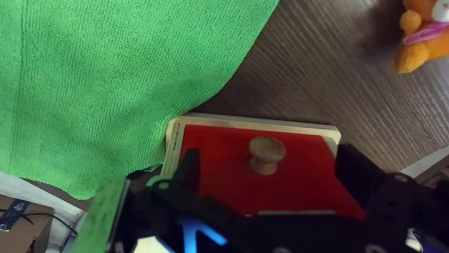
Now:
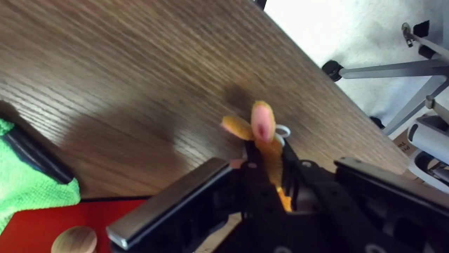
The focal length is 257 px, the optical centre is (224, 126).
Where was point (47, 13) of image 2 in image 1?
out of view
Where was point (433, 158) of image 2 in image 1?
out of view
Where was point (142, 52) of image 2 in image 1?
out of view
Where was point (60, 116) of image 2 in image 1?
out of view
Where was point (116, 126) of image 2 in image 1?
out of view
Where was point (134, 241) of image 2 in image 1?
on the gripper
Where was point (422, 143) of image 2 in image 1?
out of view
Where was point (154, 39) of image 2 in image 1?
out of view
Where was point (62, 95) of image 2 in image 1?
out of view
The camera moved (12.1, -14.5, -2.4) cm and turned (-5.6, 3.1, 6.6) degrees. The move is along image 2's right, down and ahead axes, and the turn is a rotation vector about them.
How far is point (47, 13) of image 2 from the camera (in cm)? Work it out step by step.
Match in image 1: out of view, so can't triangulate
Depth: about 11.9 cm
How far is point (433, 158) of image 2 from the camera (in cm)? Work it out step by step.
Match in image 1: out of view, so can't triangulate
Depth: about 68.4 cm
